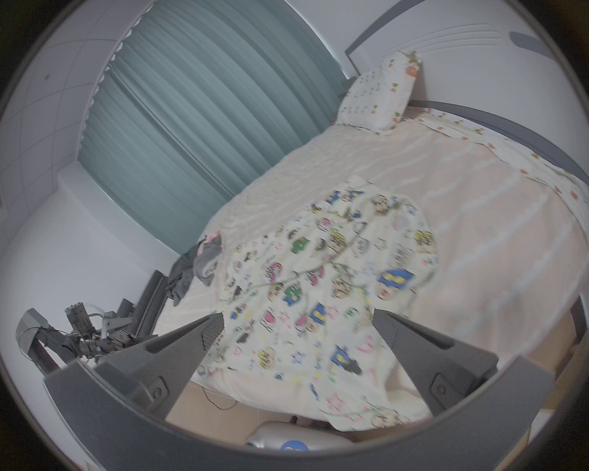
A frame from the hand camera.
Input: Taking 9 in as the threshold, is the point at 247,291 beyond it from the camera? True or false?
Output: True
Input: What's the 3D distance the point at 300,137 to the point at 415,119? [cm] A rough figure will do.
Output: 114 cm or so.
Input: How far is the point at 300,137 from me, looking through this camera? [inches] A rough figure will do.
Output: Estimated at 54 in.
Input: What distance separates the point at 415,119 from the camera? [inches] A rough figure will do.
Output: Its depth is about 17 in.
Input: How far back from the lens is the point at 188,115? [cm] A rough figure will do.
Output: 116 cm or so.
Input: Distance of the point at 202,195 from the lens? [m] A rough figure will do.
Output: I'd say 1.75 m.
